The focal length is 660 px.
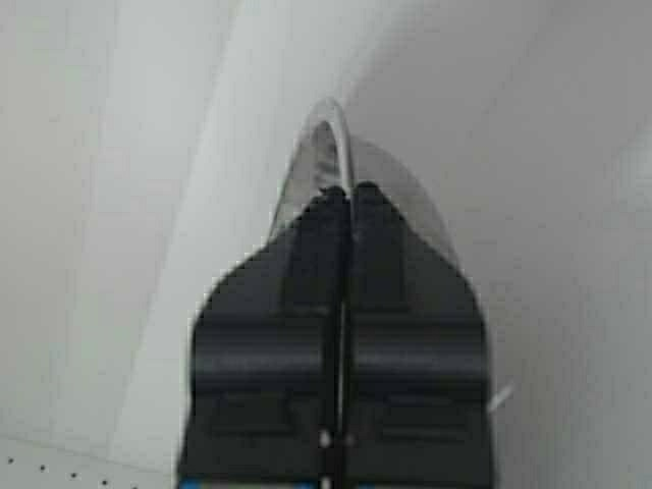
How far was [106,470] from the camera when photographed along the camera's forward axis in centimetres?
56.7

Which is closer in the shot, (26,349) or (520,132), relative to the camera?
(520,132)

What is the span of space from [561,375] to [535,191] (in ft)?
0.678

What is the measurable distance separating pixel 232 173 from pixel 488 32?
17.7cm

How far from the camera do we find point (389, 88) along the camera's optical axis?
0.349 metres

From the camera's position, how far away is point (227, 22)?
34.5cm

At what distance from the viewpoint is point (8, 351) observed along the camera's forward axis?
50.1 cm

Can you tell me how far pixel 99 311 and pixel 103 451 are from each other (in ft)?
0.618

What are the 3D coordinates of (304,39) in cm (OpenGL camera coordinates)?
(-2.7, 9.9, -34.3)

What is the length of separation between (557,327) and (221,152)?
278 mm

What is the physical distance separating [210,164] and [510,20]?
0.197m

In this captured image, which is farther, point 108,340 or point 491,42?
point 108,340

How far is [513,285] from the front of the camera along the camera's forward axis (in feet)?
1.510

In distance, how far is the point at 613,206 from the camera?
0.393 m

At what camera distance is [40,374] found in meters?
0.519

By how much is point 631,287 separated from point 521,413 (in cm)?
16.3

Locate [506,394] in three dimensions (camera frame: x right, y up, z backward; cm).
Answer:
(12.3, -13.7, -53.8)

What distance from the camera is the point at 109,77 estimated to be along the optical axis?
1.211 feet

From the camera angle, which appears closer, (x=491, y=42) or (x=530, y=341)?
(x=491, y=42)

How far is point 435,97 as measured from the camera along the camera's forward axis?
34.8 cm

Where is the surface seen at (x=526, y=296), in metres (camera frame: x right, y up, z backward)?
(0.121, -0.049, -0.468)
